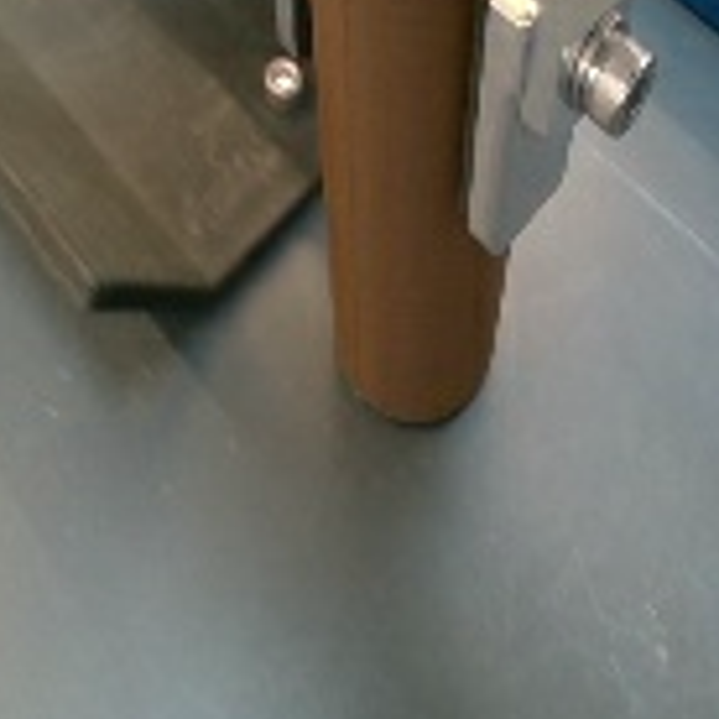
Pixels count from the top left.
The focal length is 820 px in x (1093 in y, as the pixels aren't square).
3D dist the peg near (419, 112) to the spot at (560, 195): 105 millimeters
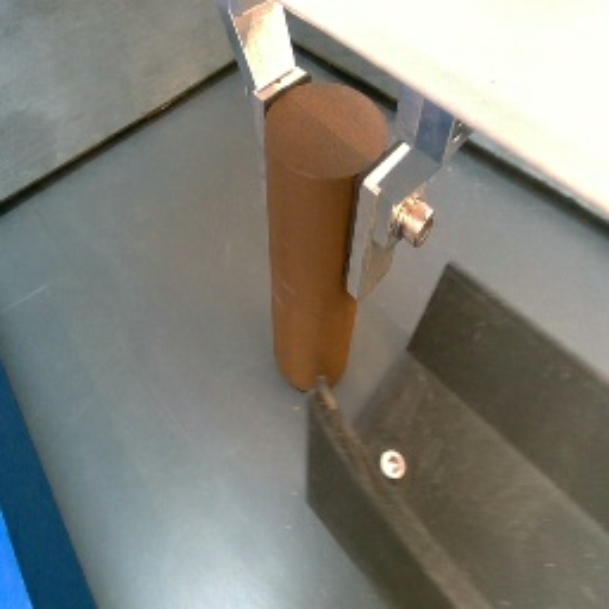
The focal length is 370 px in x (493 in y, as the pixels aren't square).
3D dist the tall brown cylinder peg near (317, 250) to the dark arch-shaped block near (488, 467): 108 millimeters
